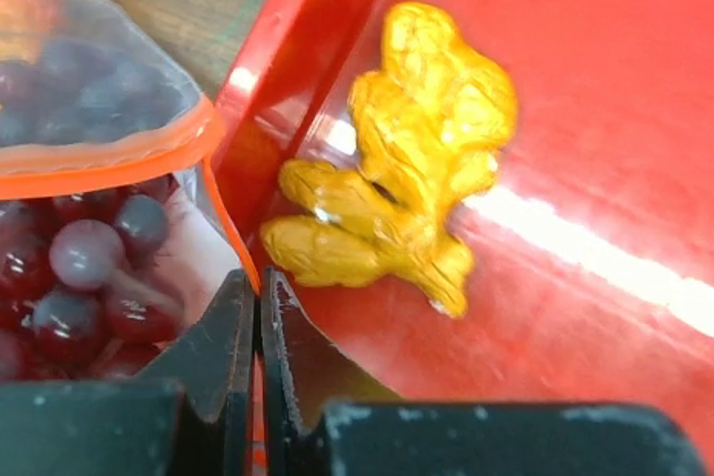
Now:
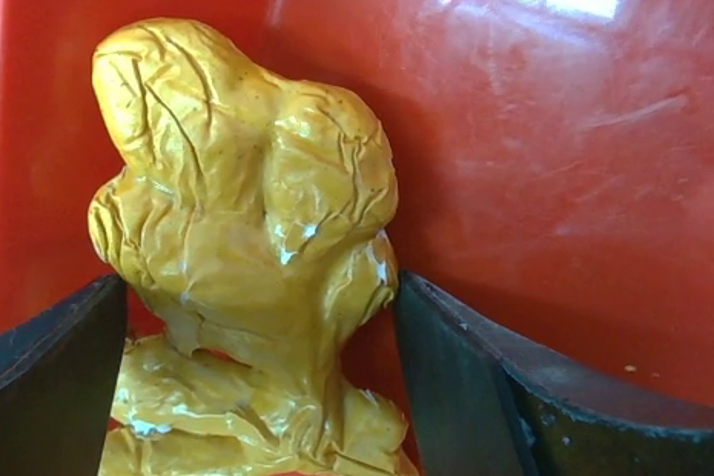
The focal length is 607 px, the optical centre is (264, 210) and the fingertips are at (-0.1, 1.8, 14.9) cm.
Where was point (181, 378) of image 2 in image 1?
[358, 193]
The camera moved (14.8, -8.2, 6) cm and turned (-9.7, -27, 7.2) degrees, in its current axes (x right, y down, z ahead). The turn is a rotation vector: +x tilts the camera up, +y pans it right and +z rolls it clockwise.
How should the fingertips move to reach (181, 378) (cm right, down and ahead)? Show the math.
Same point in image 1: (358, 193)
Lens distortion: small
With the camera's turn undone = (358, 193) rotated by (9.7, 27, -7.2) degrees = (697, 35)
Shift in x = 697 − 181 = 516 px
Pixels from centre = 697 − 264 = 433 px
Depth = (focal length × move right − pixels from centre × move ahead) ÷ shift = (607 × 14.8 − 433 × 6) ÷ 516 = (8983.6 − 2598) ÷ 516 = 6385.6 ÷ 516 = 12.4 cm
Right of the camera = (x − centre x) × depth ÷ focal length = (181 − 264) × 12.4 ÷ 607 = -1.7 cm
Down from the camera = (y − centre y) × depth ÷ focal length = (378 − 210) × 12.4 ÷ 607 = 3.4 cm
From the fingertips = (right, down, depth) − fingertips = (-1.7, 3.4, 12.4) − (-0.1, 1.8, 14.9) = (-1.6, 1.6, -2.5) cm
Between the fingers? maybe
